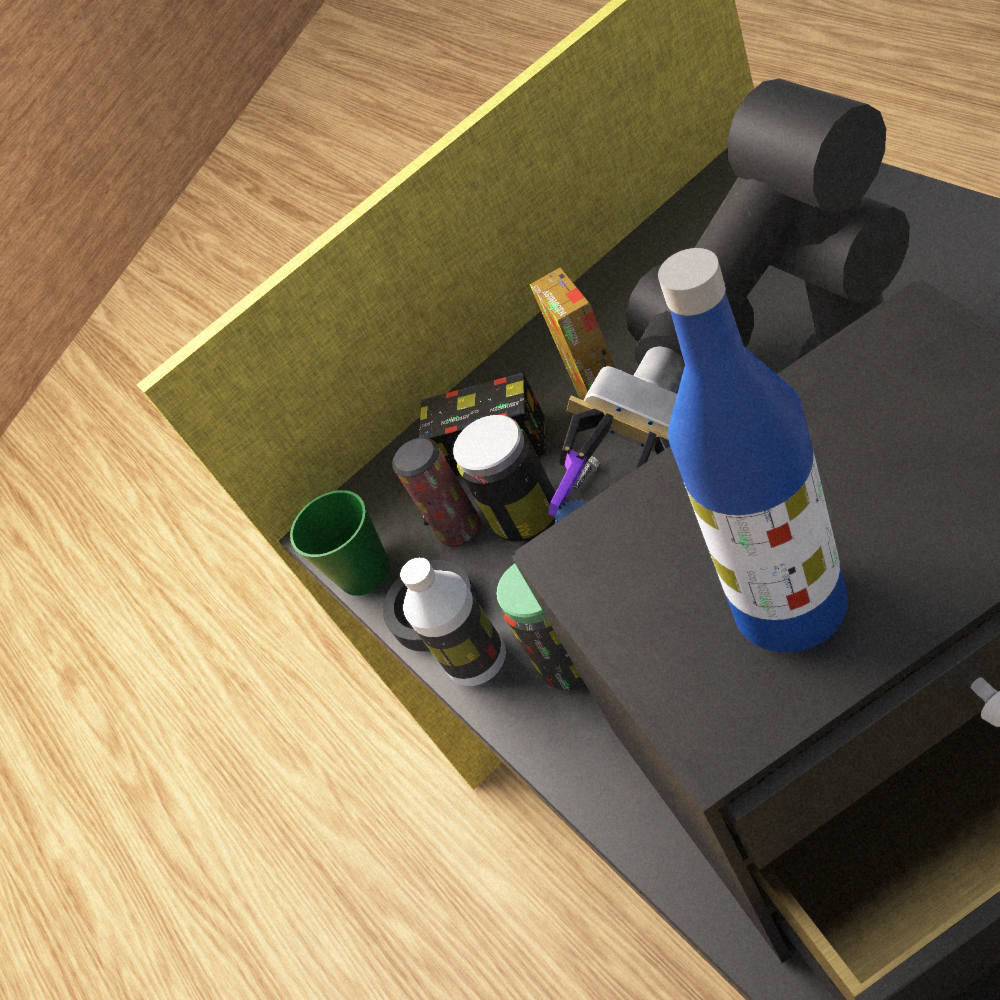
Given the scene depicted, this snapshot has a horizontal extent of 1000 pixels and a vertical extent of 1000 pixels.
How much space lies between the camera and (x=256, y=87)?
3.80 meters

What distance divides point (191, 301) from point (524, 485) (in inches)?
85.39

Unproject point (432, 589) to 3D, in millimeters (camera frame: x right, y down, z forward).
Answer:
(-64, 84, 1105)

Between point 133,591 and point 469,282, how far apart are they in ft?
4.56

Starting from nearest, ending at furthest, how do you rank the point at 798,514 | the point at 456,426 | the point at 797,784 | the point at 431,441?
the point at 798,514, the point at 797,784, the point at 431,441, the point at 456,426

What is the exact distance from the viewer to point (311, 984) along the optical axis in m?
1.80

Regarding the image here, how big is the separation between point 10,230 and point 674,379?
95.08 inches

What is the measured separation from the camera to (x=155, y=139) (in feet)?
11.30

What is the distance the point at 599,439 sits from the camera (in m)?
1.16

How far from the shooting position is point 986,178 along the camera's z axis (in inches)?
93.80

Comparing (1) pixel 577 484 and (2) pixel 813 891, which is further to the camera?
(1) pixel 577 484

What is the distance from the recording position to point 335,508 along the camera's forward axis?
51.89 inches

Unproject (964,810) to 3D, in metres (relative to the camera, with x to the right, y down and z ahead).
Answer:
(0.335, 0.224, 0.845)

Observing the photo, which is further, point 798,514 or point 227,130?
point 227,130

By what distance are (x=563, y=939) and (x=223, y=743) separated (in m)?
0.78

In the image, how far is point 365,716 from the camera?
6.843 ft

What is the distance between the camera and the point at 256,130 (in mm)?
3639
